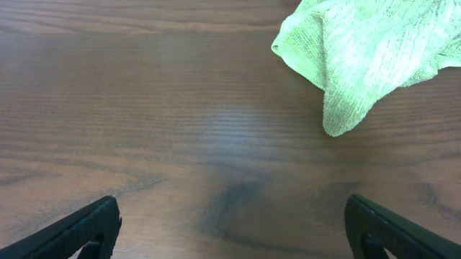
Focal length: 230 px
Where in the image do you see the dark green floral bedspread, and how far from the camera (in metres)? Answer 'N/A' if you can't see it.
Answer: N/A
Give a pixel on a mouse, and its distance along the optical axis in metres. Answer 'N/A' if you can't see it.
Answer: N/A
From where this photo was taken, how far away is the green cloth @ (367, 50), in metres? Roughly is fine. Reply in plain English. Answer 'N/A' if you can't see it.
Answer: Estimated at 0.19 meters.
